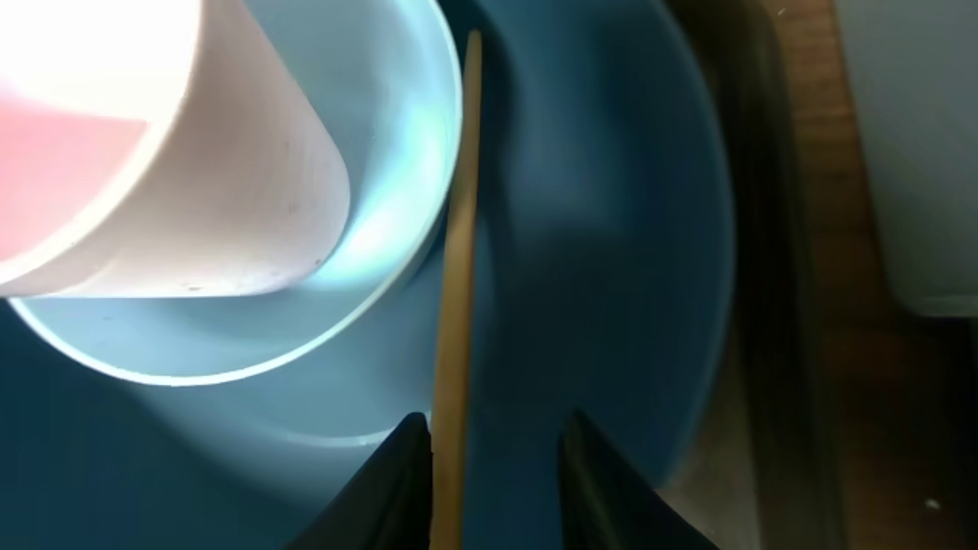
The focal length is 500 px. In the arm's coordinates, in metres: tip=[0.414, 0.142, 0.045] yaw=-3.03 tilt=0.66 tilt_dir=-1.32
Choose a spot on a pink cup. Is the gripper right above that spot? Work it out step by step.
Pink cup: pixel (153, 153)
Where the gripper would land: (502, 430)
Error right in the image ≈ -0.041 m
Error up in the image ≈ 0.044 m
Image right, in the arm's axes = (cos(yaw), sin(yaw)) = (cos(-3.03), sin(-3.03)) = (-0.994, -0.111)
Image up, in the arm's axes = (-sin(yaw), cos(yaw)) = (0.111, -0.994)
Move = error right * image right + error up * image up = -0.041 * (-0.994, -0.111) + 0.044 * (0.111, -0.994) = (0.046, -0.039) m
New position = tip + move = (0.414, 0.142) + (0.046, -0.039) = (0.460, 0.103) m
Distance to move = sqrt(0.046^2 + (-0.039)^2) = 0.060 m
Lined up (within 0.02 m)? 0.060 >= 0.02, so no
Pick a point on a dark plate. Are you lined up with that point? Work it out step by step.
Dark plate: pixel (612, 275)
Where the gripper would land: (502, 430)
Error right in the image ≈ 0.031 m
Error up in the image ≈ 0.043 m
Image right, in the arm's axes = (cos(yaw), sin(yaw)) = (cos(-3.03), sin(-3.03)) = (-0.994, -0.111)
Image up, in the arm's axes = (-sin(yaw), cos(yaw)) = (0.111, -0.994)
Move = error right * image right + error up * image up = 0.031 * (-0.994, -0.111) + 0.043 * (0.111, -0.994) = (-0.026, -0.046) m
New position = tip + move = (0.414, 0.142) + (-0.026, -0.046) = (0.388, 0.096) m
Distance to move = sqrt((-0.026)^2 + (-0.046)^2) = 0.053 m
Lined up (within 0.02 m)? 0.053 >= 0.02, so no
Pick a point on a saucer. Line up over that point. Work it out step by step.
Saucer: pixel (367, 262)
Where the gripper would land: (502, 430)
Error right in the image ≈ -0.039 m
Error up in the image ≈ 0.049 m
Image right, in the arm's axes = (cos(yaw), sin(yaw)) = (cos(-3.03), sin(-3.03)) = (-0.994, -0.111)
Image up, in the arm's axes = (-sin(yaw), cos(yaw)) = (0.111, -0.994)
Move = error right * image right + error up * image up = -0.039 * (-0.994, -0.111) + 0.049 * (0.111, -0.994) = (0.044, -0.044) m
New position = tip + move = (0.414, 0.142) + (0.044, -0.044) = (0.458, 0.098) m
Distance to move = sqrt(0.044^2 + (-0.044)^2) = 0.062 m
Lined up to begin with (within 0.02 m)? 0.062 >= 0.02, so no
